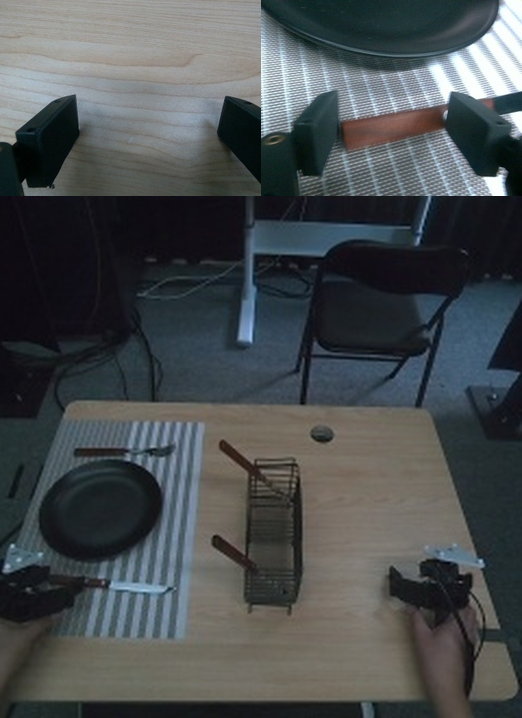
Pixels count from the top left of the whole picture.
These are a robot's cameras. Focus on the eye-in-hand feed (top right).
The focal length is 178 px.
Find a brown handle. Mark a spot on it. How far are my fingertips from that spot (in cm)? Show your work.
Where the fingertips would meet: at (391, 110), depth: about 11.4 cm
Brown handle: at (391, 126), depth: about 10.0 cm
Forward = object depth - fingertip depth = 10.0 - 11.4 = -1.4 cm
Right of the fingertips: about -0.1 cm
Down from the fingertips: about 0.9 cm
Total distance = sqrt(forward^2 + right^2 + down^2) = sqrt((-1.4)^2 + (-0.1)^2 + 0.9^2) = 1.7 cm
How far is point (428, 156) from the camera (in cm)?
10.5
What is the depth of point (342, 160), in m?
0.097
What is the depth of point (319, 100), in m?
0.081
